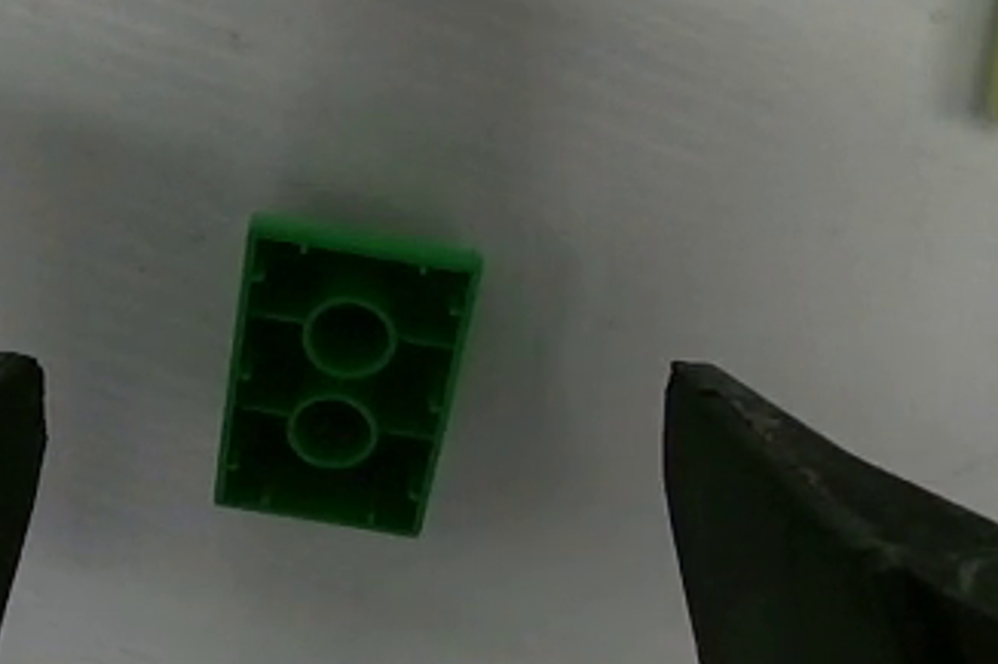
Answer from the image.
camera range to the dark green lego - 17cm
